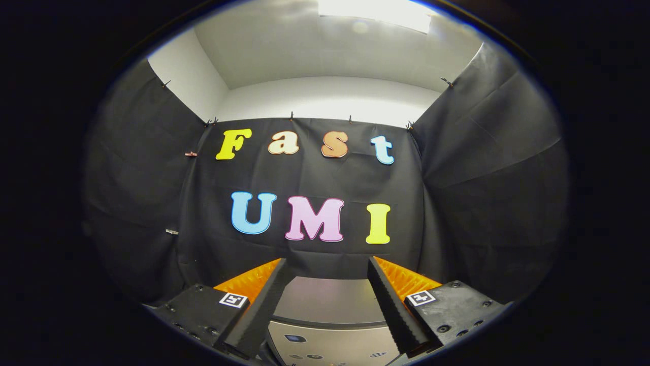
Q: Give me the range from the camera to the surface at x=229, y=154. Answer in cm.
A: 112.5cm
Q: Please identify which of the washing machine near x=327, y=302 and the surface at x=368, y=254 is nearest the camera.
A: the washing machine near x=327, y=302
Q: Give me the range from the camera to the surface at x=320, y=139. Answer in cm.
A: 123.6cm
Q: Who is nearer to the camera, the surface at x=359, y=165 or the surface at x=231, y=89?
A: the surface at x=359, y=165
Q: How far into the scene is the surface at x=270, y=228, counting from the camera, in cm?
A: 97.6cm
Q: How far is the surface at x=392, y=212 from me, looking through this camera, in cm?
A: 106.7cm
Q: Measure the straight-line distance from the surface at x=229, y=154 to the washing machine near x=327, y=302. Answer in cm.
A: 129.4cm
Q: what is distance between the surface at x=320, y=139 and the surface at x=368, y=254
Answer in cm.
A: 101.0cm
